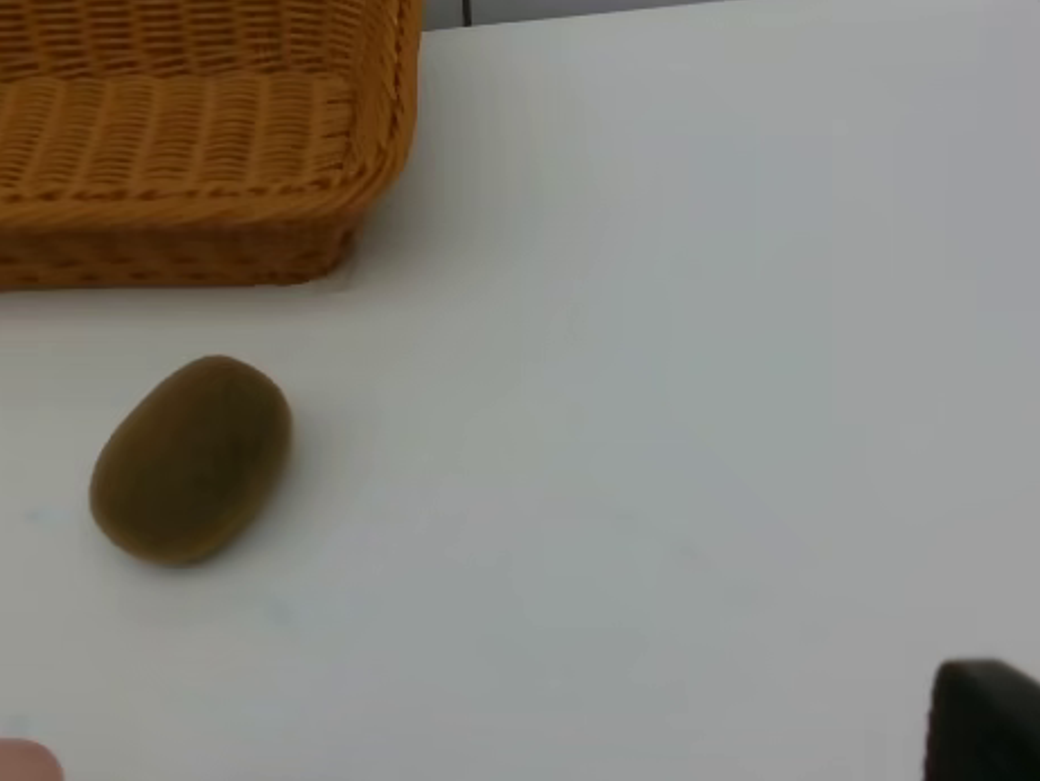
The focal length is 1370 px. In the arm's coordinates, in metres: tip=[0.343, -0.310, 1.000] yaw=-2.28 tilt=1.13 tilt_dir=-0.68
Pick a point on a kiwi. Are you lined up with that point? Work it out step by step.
Kiwi: pixel (190, 461)
Where the gripper would land if lowered vertically: below the image
Error right in the image ≈ -0.075 m
Error up in the image ≈ 0.231 m
Image right, in the arm's axes = (cos(yaw), sin(yaw)) = (cos(-2.28), sin(-2.28)) = (-0.651, -0.759)
Image up, in the arm's axes = (-sin(yaw), cos(yaw)) = (0.759, -0.651)
Move = error right × image right + error up × image up = -0.075 × (-0.651, -0.759) + 0.231 × (0.759, -0.651) = (0.224, -0.093) m
Target = tip + move = (0.343, -0.310) + (0.224, -0.093) = (0.567, -0.403) m
Distance to move = √(0.224² + (-0.093)²) = 0.243 m
Lined up (within 0.02 m)? 0.243 ≥ 0.02, so no
